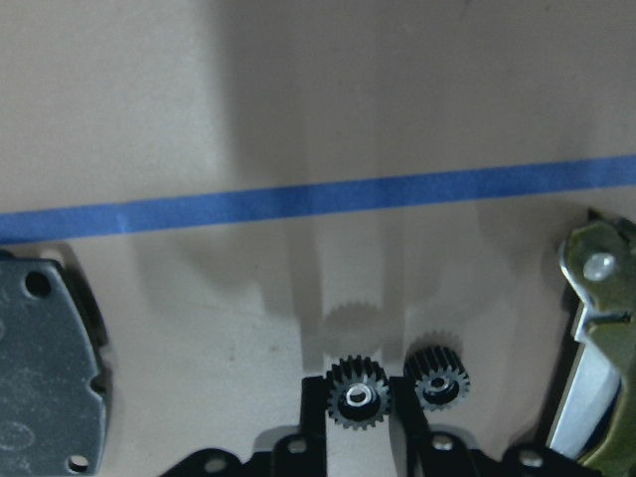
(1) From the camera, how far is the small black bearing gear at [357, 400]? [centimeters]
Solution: That's 15.6 cm.
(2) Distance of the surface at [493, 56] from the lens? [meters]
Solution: 0.124 m, roughly.
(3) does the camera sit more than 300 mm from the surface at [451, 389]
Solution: nope
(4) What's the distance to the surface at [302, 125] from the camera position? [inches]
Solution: It's about 5.0 in away.
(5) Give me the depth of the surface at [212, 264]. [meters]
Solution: 0.144 m or so.
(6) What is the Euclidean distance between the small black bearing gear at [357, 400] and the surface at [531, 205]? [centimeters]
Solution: It comes to 8.5 cm.
